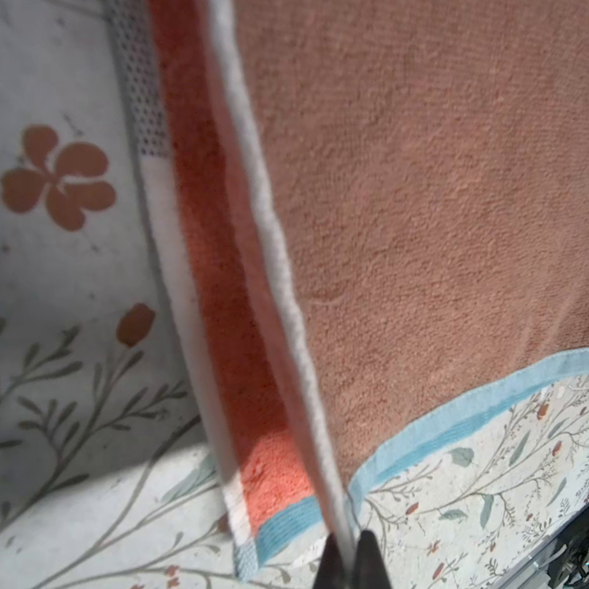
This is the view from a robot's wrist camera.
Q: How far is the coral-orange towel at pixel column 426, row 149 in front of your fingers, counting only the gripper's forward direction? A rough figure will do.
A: Approx. 0.05m.
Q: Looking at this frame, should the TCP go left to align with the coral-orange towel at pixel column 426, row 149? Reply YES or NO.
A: NO
